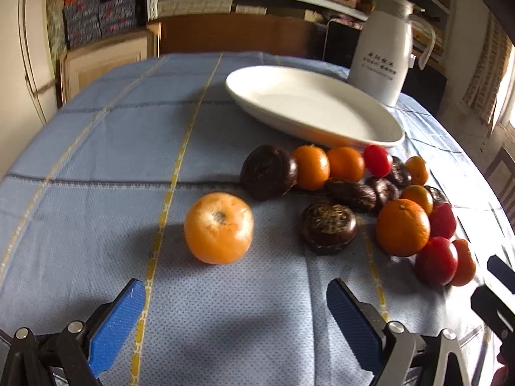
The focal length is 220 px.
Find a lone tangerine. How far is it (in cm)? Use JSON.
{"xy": [219, 227], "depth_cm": 11.9}
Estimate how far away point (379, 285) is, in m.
0.130
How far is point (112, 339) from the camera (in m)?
0.070
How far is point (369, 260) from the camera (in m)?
0.143
